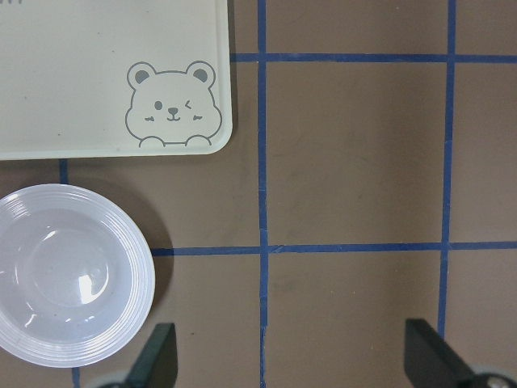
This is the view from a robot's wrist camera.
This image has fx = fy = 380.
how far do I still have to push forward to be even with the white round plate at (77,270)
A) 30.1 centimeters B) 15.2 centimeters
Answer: A) 30.1 centimeters
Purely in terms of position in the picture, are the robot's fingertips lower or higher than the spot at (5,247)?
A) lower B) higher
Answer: A) lower
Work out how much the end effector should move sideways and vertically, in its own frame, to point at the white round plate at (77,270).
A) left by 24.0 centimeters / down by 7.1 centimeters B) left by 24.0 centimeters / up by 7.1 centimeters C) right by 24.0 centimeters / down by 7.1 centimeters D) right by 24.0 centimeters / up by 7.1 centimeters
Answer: A) left by 24.0 centimeters / down by 7.1 centimeters
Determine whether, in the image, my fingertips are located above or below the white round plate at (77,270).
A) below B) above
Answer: A) below
